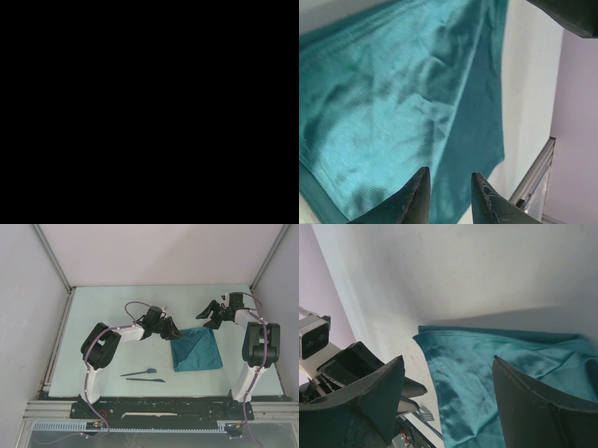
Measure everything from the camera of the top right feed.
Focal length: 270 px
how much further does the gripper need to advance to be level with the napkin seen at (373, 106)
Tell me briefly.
It's 4.4 cm.
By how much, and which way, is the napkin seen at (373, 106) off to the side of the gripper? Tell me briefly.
Roughly 4.8 cm left.
